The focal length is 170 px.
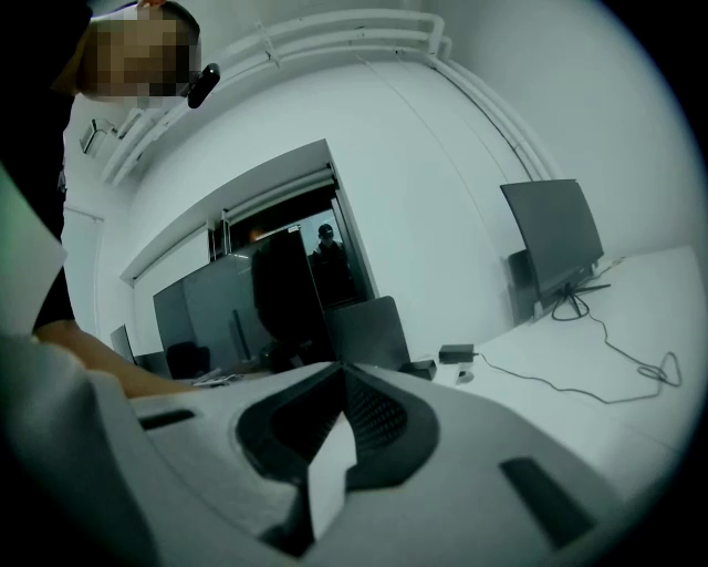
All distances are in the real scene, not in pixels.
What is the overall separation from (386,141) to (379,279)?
0.643m

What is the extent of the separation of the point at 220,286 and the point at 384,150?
80.7 cm

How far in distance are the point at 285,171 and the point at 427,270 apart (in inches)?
33.17

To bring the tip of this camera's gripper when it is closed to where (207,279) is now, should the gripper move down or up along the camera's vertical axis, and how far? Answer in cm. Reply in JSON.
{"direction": "up", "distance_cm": 6.2}

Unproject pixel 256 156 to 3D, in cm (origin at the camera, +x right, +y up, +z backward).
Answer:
(-45.5, 65.0, -67.9)

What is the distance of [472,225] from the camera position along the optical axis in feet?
1.826

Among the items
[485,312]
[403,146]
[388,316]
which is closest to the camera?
[388,316]

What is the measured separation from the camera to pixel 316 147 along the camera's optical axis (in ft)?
2.232

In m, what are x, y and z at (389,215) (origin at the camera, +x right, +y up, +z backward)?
(0.167, 0.251, -0.583)

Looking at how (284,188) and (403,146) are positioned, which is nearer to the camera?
(403,146)

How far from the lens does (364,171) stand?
609 mm

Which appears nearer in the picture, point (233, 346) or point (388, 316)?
point (233, 346)

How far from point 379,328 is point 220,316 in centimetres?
42.8

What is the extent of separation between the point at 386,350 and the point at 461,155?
3.034 feet

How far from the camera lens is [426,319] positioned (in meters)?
0.538

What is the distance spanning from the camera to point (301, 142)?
0.654m

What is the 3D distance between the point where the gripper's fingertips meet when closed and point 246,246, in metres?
0.368

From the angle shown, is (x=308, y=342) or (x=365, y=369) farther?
(x=308, y=342)

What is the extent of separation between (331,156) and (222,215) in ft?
2.386

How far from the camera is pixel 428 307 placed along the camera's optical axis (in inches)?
21.33

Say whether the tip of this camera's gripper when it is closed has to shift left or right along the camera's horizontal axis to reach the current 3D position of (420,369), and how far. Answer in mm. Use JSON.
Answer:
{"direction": "right", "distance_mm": 188}

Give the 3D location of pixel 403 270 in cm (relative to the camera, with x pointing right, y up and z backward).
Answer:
(20.2, 4.3, -56.1)

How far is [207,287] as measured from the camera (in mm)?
367

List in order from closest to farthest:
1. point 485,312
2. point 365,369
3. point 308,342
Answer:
point 365,369 < point 308,342 < point 485,312

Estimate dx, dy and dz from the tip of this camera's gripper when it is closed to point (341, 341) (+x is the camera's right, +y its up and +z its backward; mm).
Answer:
(-3, -118, -368)

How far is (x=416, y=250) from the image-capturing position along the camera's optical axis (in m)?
0.564

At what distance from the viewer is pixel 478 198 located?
0.563 meters
